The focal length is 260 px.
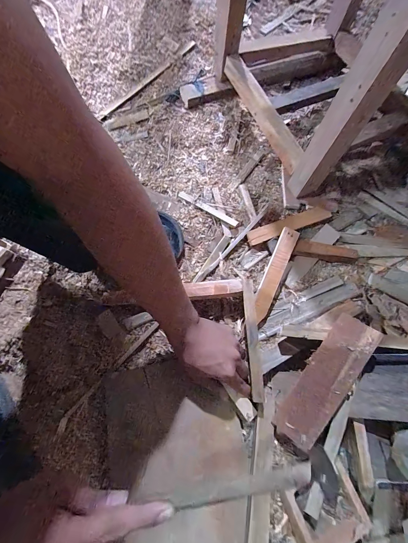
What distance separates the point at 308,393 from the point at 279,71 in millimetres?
743

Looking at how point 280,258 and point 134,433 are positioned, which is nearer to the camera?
point 134,433

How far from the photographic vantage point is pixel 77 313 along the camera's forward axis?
458mm

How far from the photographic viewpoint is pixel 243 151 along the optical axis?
1.919 ft

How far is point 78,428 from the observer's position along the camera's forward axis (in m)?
0.401

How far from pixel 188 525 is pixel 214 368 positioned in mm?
216

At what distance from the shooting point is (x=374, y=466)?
36.0 cm

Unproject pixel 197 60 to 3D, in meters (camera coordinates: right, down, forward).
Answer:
(-0.016, -0.529, 0.649)

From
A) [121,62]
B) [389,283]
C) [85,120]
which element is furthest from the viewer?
[121,62]

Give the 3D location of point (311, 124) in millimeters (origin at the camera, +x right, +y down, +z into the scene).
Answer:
(253, -347, 608)

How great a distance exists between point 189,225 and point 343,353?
347 mm

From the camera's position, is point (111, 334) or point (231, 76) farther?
point (231, 76)

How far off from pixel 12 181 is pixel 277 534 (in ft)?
1.798

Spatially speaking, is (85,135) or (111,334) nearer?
(85,135)

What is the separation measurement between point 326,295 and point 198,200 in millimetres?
311

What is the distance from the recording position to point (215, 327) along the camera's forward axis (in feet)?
1.301

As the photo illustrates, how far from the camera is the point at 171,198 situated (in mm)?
542

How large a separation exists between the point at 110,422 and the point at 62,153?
38.6 cm

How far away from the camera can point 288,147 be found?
0.494 metres

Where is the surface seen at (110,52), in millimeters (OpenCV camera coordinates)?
(-239, -561, 661)

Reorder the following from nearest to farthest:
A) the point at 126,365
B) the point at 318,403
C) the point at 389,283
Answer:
the point at 318,403 → the point at 126,365 → the point at 389,283

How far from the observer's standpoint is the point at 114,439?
394 mm

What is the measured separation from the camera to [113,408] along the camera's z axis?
0.414m
